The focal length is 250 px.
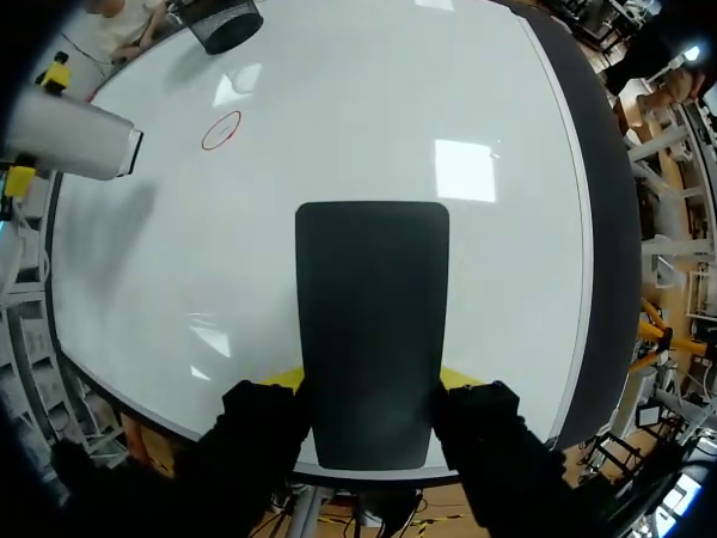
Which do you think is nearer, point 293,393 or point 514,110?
point 293,393

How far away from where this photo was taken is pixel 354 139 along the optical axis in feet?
0.57

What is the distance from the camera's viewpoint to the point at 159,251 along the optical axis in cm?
18.6

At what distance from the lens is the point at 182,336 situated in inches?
7.29

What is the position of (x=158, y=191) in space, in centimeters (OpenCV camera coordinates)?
(-20.3, -7.9, 18.6)

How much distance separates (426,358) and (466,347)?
0.352 ft

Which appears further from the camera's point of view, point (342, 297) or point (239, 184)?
point (239, 184)

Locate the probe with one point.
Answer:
(69,141)

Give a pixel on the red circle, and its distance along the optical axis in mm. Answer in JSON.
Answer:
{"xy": [219, 132], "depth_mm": 181}

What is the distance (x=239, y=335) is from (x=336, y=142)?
16.8cm

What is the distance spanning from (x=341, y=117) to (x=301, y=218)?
0.459ft

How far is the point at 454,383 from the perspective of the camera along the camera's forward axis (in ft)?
0.29

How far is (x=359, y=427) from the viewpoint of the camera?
0.289ft

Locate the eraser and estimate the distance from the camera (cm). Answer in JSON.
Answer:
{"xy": [372, 334], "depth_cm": 8.3}

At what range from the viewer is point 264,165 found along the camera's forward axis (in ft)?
0.58

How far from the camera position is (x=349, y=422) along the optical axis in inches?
3.47

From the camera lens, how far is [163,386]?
0.19 meters

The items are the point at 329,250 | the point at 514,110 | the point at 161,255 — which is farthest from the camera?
the point at 161,255

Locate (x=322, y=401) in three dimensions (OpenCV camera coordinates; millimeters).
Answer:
(-15, 51, 88)

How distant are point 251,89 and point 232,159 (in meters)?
0.08
